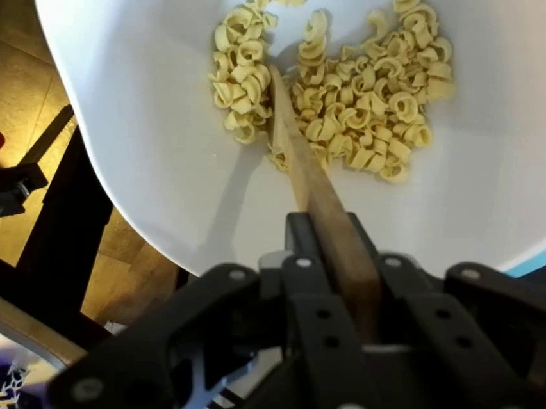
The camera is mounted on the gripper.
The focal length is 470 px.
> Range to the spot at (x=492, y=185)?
33.9 centimetres
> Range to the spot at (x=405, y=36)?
34.8 centimetres
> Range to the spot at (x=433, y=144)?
36.7 centimetres
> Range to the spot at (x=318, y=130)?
36.6 centimetres
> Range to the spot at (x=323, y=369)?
8.1 centimetres
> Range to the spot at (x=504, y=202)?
33.1 centimetres
